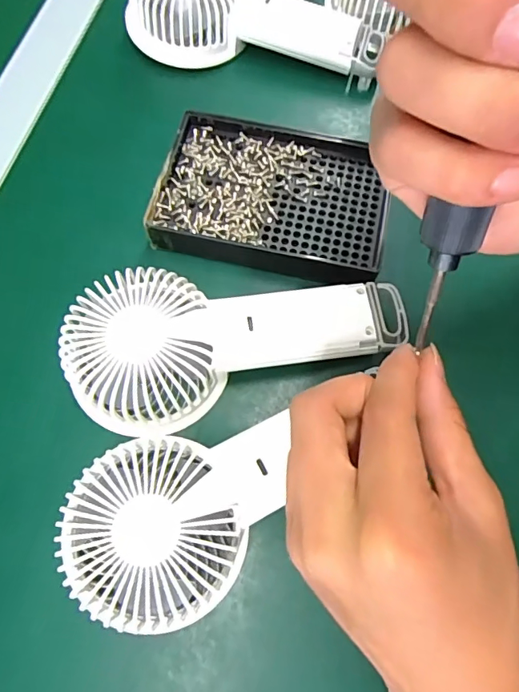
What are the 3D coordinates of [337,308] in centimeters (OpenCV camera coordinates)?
(4.2, -2.0, 24.9)

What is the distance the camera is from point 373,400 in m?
0.173

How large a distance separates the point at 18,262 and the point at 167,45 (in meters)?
0.182

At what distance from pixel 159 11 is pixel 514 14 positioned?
0.919 feet

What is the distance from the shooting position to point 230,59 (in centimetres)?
33.5

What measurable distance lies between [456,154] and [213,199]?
0.182m

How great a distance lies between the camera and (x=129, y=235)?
0.297 m

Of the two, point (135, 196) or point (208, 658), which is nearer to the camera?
point (208, 658)

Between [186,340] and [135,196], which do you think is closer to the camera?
[186,340]

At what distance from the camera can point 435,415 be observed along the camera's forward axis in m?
0.183

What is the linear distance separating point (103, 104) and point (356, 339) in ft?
0.802

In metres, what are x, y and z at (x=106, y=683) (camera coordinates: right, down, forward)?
(-0.071, 0.158, 0.218)

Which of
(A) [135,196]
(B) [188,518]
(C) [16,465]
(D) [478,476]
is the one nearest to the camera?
(D) [478,476]

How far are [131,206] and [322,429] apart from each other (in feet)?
0.700

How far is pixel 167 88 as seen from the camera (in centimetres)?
33.5

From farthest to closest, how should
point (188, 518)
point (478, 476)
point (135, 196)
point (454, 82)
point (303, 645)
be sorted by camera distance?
point (135, 196) → point (303, 645) → point (188, 518) → point (478, 476) → point (454, 82)

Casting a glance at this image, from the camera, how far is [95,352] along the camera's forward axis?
231 millimetres

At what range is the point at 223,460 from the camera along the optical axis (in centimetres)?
22.2

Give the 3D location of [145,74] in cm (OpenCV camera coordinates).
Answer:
(-8.2, -19.6, 33.6)

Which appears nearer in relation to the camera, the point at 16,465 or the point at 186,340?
the point at 186,340

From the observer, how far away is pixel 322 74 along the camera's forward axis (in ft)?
1.087

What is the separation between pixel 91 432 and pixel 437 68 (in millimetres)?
227

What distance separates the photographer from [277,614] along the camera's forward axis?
0.230 metres
